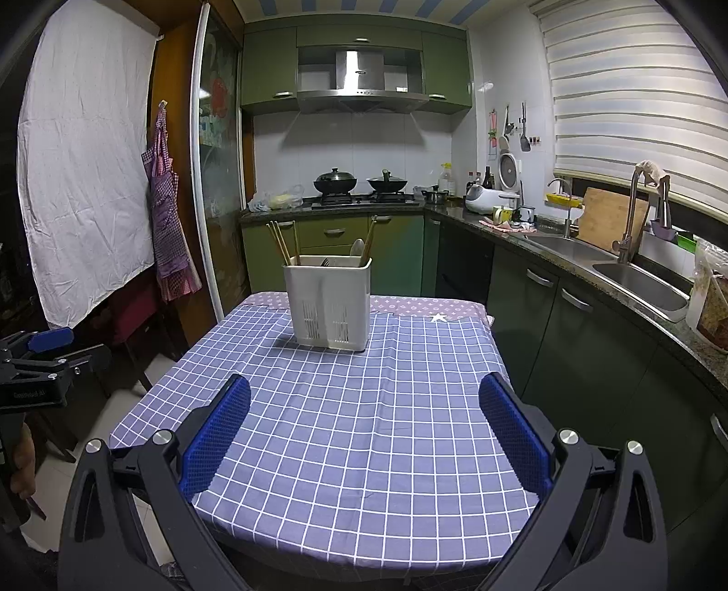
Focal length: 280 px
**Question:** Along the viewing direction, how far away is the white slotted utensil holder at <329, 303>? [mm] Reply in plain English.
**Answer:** In camera coordinates, the white slotted utensil holder at <329, 303> has a depth of 462 mm.

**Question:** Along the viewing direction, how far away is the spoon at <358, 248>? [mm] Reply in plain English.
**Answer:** In camera coordinates, the spoon at <358, 248> has a depth of 482 mm.

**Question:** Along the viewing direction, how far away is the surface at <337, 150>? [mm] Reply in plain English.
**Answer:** In camera coordinates, the surface at <337, 150> has a depth of 2104 mm.

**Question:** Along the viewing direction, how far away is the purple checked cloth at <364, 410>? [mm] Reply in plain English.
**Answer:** In camera coordinates, the purple checked cloth at <364, 410> has a depth of 366 mm.

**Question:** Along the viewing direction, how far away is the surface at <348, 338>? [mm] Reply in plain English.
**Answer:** In camera coordinates, the surface at <348, 338> has a depth of 486 mm.

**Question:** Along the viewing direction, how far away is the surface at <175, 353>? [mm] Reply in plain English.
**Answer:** In camera coordinates, the surface at <175, 353> has a depth of 1501 mm.

